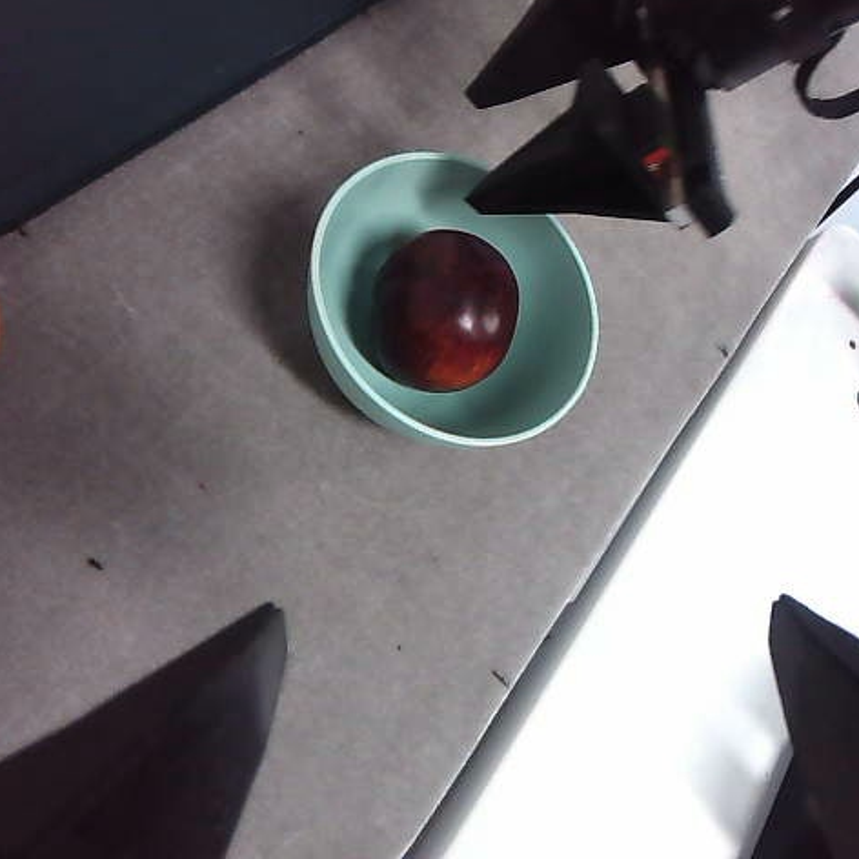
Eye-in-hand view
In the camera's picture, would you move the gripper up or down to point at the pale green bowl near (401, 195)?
up
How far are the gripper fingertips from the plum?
206 mm
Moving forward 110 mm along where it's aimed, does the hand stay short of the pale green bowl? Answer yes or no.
yes
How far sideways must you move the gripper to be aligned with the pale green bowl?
54 mm to the left
